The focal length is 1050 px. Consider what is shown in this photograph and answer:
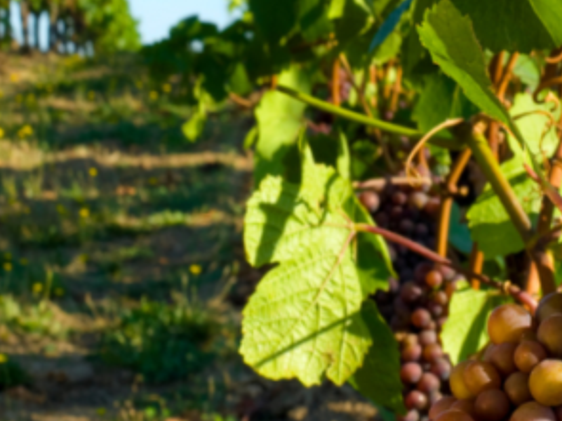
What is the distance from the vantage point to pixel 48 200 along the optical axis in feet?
28.6

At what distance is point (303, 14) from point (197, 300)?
4.31 m

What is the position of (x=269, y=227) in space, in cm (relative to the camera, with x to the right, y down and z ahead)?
(-1, 2, 114)

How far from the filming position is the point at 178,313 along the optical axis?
19.0ft

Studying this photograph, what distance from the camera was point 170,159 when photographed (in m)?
10.6

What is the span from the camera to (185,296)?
6357 millimetres

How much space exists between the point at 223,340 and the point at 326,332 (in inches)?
181

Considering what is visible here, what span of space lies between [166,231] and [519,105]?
678 centimetres

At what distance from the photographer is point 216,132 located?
12443 mm

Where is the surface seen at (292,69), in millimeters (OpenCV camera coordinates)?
(20, -298, 2262)

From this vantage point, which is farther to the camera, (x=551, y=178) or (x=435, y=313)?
(x=435, y=313)

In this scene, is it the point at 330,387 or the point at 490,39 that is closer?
the point at 490,39

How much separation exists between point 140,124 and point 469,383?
11953 millimetres

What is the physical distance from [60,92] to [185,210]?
7779 millimetres

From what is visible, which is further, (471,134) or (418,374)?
(418,374)

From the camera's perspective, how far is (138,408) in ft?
16.3

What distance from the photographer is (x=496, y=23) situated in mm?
808

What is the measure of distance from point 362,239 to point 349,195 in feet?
0.36

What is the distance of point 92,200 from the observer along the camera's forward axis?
8.75m

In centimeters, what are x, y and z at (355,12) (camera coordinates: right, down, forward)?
(10, -29, 157)

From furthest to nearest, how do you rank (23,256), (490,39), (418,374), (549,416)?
(23,256), (418,374), (490,39), (549,416)

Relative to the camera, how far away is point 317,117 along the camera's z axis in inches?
126

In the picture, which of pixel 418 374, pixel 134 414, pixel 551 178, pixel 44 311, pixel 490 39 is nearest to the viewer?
pixel 490 39
